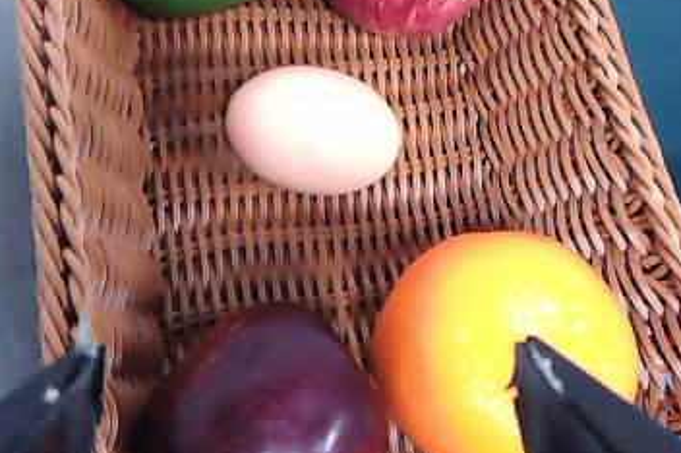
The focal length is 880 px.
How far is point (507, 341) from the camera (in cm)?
24.7
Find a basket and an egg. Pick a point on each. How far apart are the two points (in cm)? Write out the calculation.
Basket: at (161, 239), depth ≈ 30.2 cm
Egg: at (312, 128), depth ≈ 28.6 cm
Gap across the image ≈ 6.4 cm
Depth gap = 30.2 − 28.6 = 1.6 cm
Total distance = √(gap across the image² + depth gap²) = √(6.4² + 1.6²) = 6.6 cm
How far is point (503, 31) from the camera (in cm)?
33.8
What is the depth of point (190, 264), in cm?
29.8
